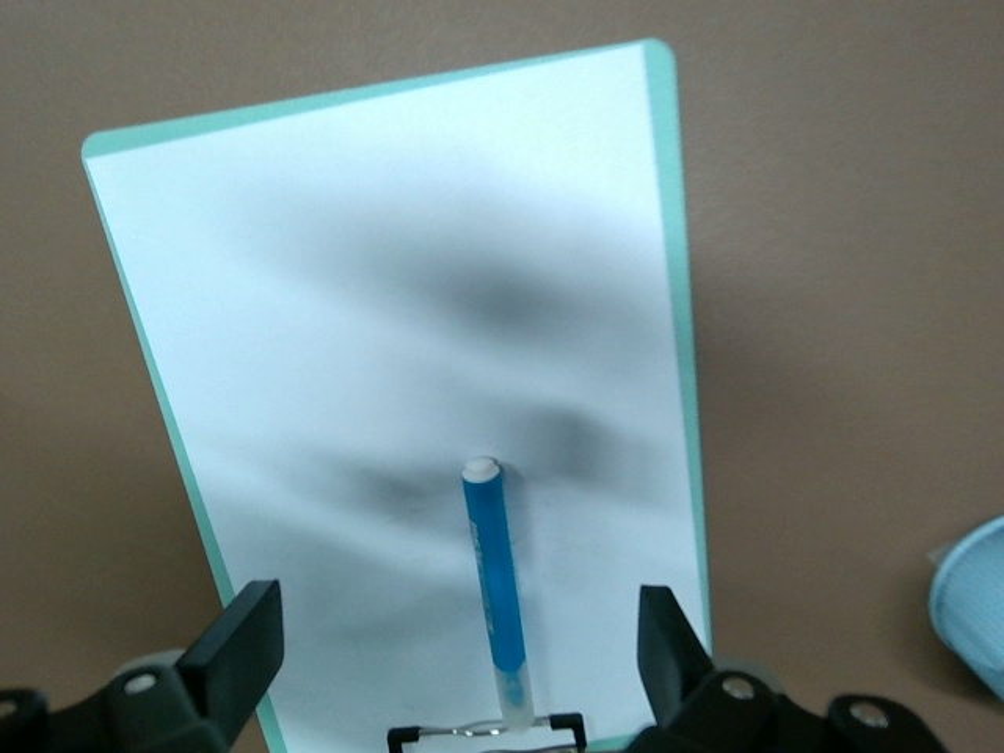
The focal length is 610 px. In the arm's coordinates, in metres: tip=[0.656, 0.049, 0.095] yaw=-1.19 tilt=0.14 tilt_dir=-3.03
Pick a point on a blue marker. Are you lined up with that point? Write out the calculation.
Blue marker: at (482, 474)
Spot straight below the gripper: (484, 475)
Gap right in the image ≈ -0.001 m
Gap up in the image ≈ -0.001 m
Image right, in the arm's axes = (cos(yaw), sin(yaw)) = (cos(-1.19), sin(-1.19)) = (0.372, -0.928)
Image up, in the arm's axes = (-sin(yaw), cos(yaw)) = (0.928, 0.372)
Move = gap right * image right + gap up * image up = -0.001 * (0.372, -0.928) + (-0.001) * (0.928, 0.372) = (-0.001, 0.001) m
Goal = tip + move = (0.656, 0.049) + (-0.001, 0.001) = (0.655, 0.050) m
Distance to move = sqrt((-0.001)^2 + 0.001^2) = 0.001 m
Lined up (within 0.02 m)? 0.001 < 0.02, so yes
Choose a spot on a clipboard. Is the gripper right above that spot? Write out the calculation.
Clipboard: at (388, 283)
Spot straight below the gripper: (484, 475)
Gap right in the image ≈ -0.037 m
Gap up in the image ≈ 0.076 m
Image right, in the arm's axes = (cos(yaw), sin(yaw)) = (cos(-1.19), sin(-1.19)) = (0.372, -0.928)
Image up, in the arm's axes = (-sin(yaw), cos(yaw)) = (0.928, 0.372)
Move = gap right * image right + gap up * image up = -0.037 * (0.372, -0.928) + 0.076 * (0.928, 0.372) = (0.057, 0.063) m
Goal = tip + move = (0.656, 0.049) + (0.057, 0.063) = (0.713, 0.112) m
Distance to move = sqrt(0.057^2 + 0.063^2) = 0.085 m
Lined up (within 0.02 m)? 0.085 >= 0.02, so no
